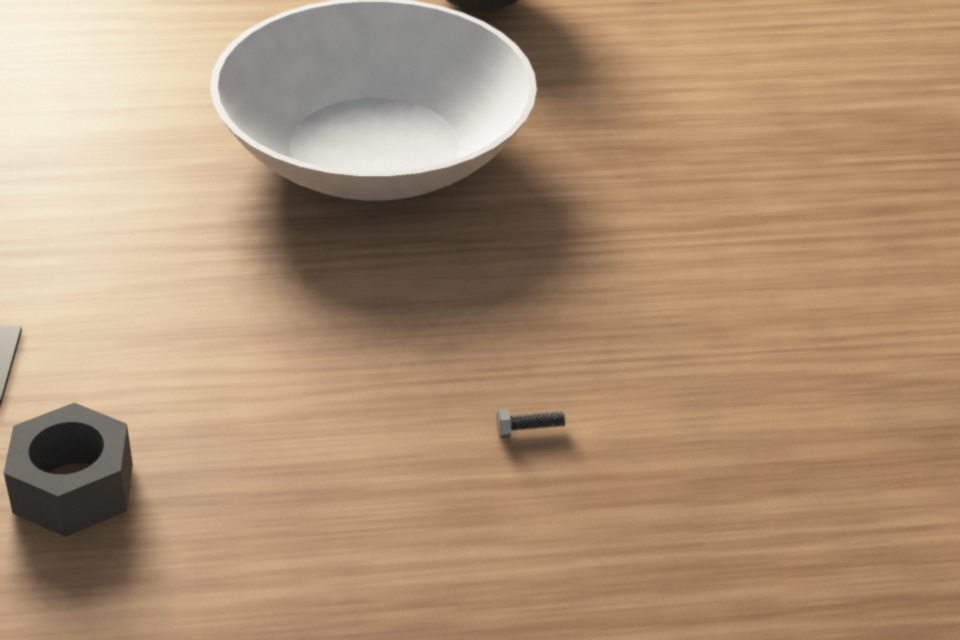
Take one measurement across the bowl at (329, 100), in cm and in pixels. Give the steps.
Actual size ≈ 13.4 cm
Edges: (213, 100), (533, 100)
Size in the image = 533 − 213 = 320 px
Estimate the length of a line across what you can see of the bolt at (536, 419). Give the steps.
Actual size ≈ 2.6 cm
Edges: (496, 424), (564, 416)
Size in the image = √((564 − 496)² + (424 − 416)²) = 68 px
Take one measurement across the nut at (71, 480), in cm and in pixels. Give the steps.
Actual size ≈ 4.4 cm
Edges: (56, 409), (82, 529)
Size in the image = √((82 − 56)² + (529 − 409)²) = 123 px
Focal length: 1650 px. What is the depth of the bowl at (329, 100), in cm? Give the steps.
Depth = focal length × actual size ÷ size in the image = 1650 × 13.4 ÷ 320 = 69.1 cm
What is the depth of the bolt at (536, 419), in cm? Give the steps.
Depth = focal length × actual size ÷ size in the image = 1650 × 2.6 ÷ 68 = 63.1 cm
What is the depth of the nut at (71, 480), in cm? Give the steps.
Depth = focal length × actual size ÷ size in the image = 1650 × 4.4 ÷ 123 = 59.0 cm
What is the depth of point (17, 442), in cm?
55.8
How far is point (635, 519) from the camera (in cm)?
57.0
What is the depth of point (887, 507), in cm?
57.8
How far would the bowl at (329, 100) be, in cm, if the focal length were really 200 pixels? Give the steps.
Depth = focal length × actual size ÷ size in the image = 200 × 13.4 ÷ 320 = 8.4 cm
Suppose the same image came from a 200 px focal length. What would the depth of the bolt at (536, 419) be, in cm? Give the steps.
Depth = focal length × actual size ÷ size in the image = 200 × 2.6 ÷ 68 = 7.6 cm
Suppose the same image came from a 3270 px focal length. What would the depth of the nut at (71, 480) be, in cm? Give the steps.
Depth = focal length × actual size ÷ size in the image = 3270 × 4.4 ÷ 123 = 117.0 cm
